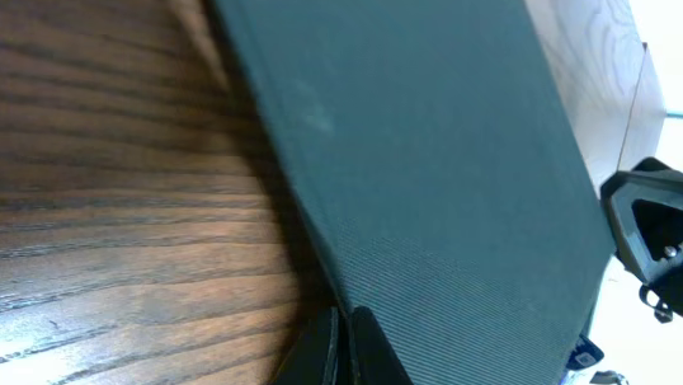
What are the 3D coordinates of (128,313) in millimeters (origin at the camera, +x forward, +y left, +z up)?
(107, 55, -31)

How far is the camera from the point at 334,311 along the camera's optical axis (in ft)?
0.291

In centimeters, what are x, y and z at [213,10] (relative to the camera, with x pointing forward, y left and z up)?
(10.6, 3.3, 4.7)

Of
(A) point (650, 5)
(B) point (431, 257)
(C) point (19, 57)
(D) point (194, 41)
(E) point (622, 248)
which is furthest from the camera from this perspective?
(A) point (650, 5)

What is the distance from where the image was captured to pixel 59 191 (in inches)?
3.48

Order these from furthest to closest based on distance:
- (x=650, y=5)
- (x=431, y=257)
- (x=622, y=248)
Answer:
1. (x=650, y=5)
2. (x=622, y=248)
3. (x=431, y=257)

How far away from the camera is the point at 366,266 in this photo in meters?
0.148

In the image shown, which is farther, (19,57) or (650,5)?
(650,5)

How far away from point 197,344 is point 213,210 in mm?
42

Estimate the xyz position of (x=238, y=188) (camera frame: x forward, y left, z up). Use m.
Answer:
(0.125, 0.031, 0.001)

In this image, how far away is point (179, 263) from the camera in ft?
0.378

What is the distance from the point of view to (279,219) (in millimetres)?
141

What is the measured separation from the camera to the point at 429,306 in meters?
0.166

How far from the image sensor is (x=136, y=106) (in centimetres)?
9.7

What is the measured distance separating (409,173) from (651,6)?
0.730 m

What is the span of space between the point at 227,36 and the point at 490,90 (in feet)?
0.522

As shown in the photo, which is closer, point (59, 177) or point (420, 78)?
point (59, 177)

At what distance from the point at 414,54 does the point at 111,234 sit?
0.426 feet

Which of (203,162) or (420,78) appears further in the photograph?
(420,78)

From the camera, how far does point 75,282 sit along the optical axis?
9.5cm

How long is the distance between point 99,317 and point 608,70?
0.636 m

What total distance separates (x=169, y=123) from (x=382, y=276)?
0.090 metres

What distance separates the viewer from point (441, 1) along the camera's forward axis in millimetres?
183
